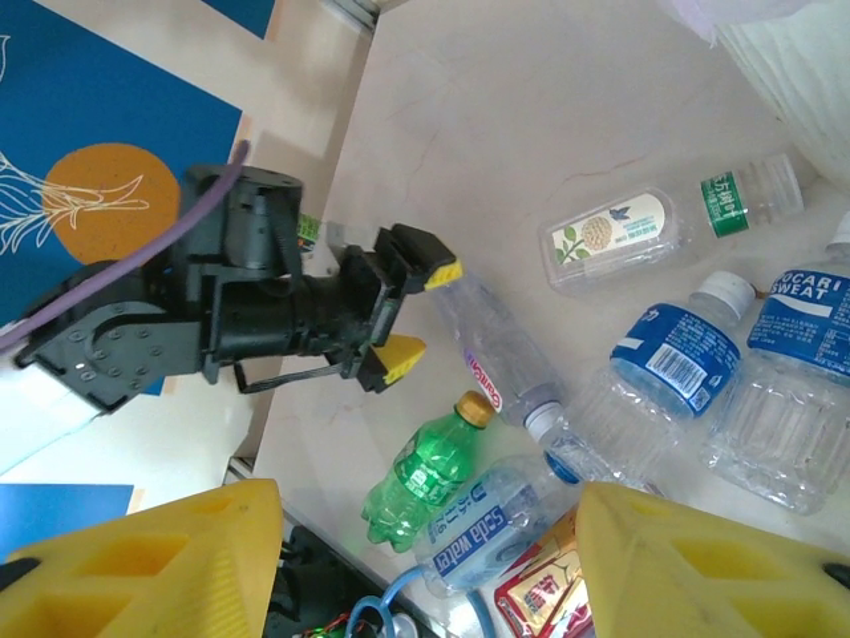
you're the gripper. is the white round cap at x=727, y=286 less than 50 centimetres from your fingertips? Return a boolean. true
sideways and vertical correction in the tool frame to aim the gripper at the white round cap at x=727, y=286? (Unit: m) Go 0.188 metres right and 0.056 metres down.
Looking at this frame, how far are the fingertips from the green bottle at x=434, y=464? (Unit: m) The green bottle at x=434, y=464 is 0.344 metres away.
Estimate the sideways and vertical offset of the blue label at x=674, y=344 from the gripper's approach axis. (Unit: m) The alignment correction needed for the blue label at x=674, y=344 in the gripper's frame is 0.145 metres right and 0.079 metres down.
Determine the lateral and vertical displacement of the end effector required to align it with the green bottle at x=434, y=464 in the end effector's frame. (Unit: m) The gripper should go 0.006 metres right and 0.226 metres down.
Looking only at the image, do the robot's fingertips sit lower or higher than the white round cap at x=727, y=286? The robot's fingertips are lower in the image.
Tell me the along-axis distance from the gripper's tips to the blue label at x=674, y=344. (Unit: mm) 199 millimetres forward.
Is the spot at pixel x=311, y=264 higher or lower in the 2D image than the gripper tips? In the 2D image, the spot at pixel x=311, y=264 appears higher than the gripper tips.
